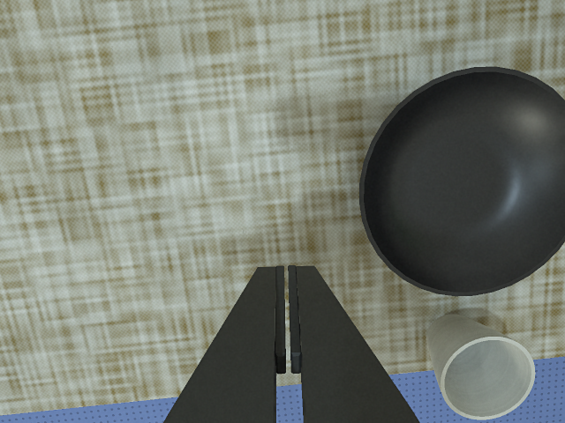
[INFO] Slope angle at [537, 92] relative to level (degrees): 61
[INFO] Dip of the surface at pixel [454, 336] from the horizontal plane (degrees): 78
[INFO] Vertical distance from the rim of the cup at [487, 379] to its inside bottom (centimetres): 5
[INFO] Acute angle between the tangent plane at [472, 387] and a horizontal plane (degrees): 77
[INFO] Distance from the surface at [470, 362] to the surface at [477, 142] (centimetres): 17
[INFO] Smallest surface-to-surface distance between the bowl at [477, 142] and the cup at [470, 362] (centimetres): 2
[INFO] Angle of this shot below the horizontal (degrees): 78
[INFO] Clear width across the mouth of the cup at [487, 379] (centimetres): 6
